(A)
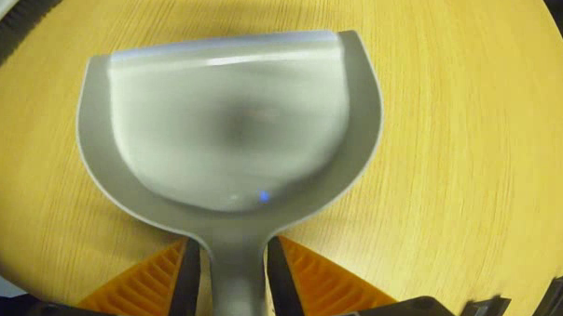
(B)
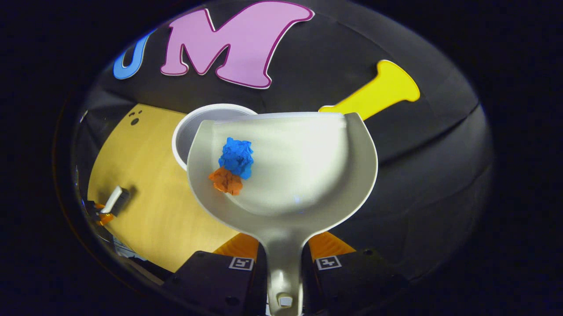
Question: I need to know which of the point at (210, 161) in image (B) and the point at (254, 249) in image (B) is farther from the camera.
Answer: point at (210, 161) in image (B)

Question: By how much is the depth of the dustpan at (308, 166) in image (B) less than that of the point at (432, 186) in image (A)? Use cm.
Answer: 2.7

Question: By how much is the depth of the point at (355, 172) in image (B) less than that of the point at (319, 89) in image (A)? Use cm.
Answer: 4.1

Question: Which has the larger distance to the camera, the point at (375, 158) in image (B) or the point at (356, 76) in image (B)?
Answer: point at (356, 76) in image (B)

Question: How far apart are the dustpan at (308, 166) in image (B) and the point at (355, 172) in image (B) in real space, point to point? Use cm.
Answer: 5.9

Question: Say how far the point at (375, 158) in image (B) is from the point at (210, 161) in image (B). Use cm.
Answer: 20.3

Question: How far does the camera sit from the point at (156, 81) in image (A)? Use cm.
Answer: 18.2

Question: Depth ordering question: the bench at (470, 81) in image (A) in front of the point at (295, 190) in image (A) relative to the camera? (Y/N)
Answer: N

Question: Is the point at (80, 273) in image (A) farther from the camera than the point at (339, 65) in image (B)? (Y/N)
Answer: N

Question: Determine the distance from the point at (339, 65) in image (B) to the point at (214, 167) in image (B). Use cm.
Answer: 29.2

